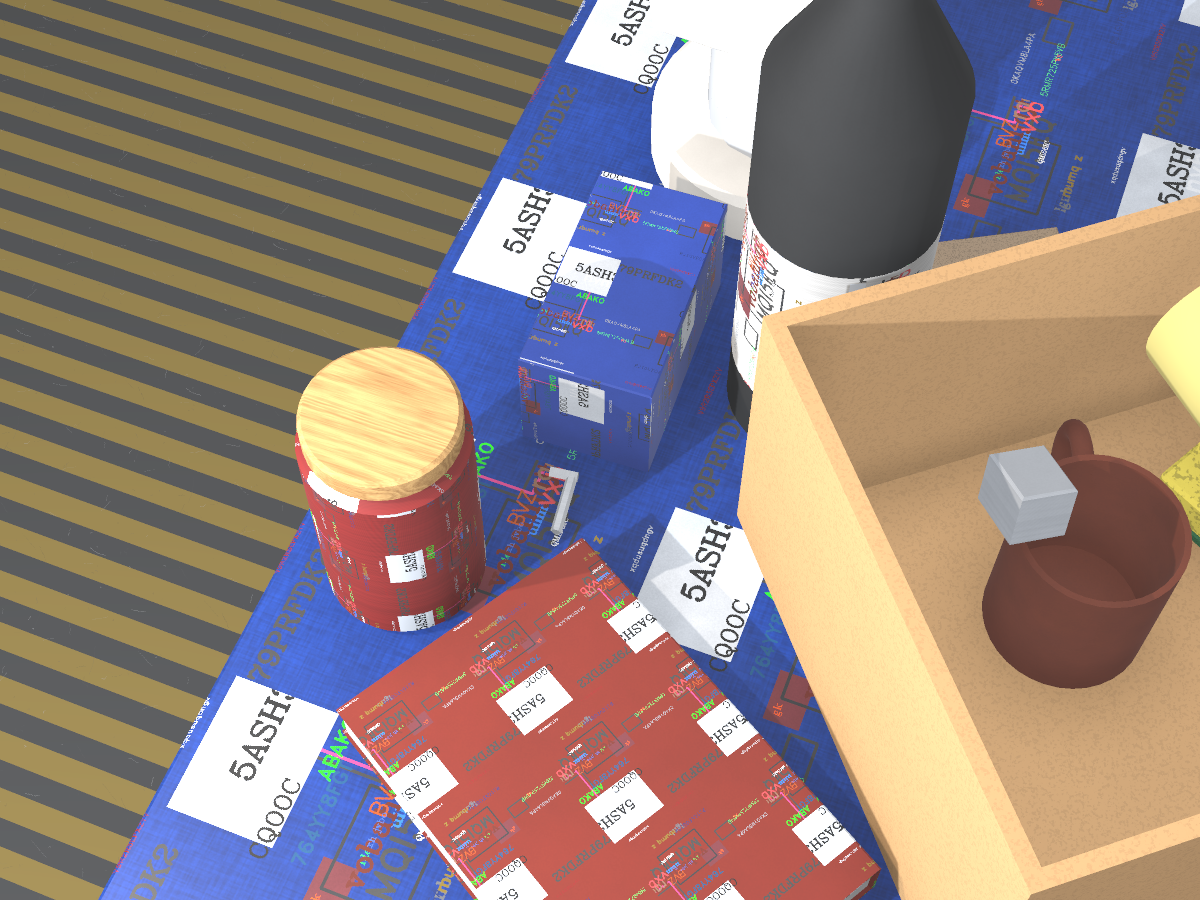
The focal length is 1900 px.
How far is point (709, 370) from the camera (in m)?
0.980
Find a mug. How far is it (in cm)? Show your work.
Position in the image: (1093, 560)
Opposite edges: (1033, 678), (1138, 465)
Apparent size = sqrt((1138 - 1033)**2 + (678 - 465)**2) = 237 px
True size ~ 11.2 cm
Distance = focal length * true size / apparent size = 1900 * 11.2 / 237 = 89.8 cm
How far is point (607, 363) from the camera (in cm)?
89.8
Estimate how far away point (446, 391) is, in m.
0.808
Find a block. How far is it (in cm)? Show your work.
Position in the image: (1027, 494)
Opposite edges: (981, 502), (1073, 486)
Apparent size = sqrt((1073 - 981)**2 + (502 - 486)**2) = 93 px
True size ~ 4.2 cm
Distance = focal length * true size / apparent size = 1900 * 4.2 / 93 = 85.8 cm
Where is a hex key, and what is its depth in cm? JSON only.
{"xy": [564, 496], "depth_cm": 93.6}
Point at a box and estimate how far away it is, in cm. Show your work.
Position in the image: (622, 320)
Opposite edges: (570, 448), (670, 189)
Apparent size = sqrt((670 - 570)**2 + (448 - 189)**2) = 278 px
True size ~ 13.9 cm
Distance = focal length * true size / apparent size = 1900 * 13.9 / 278 = 95.0 cm
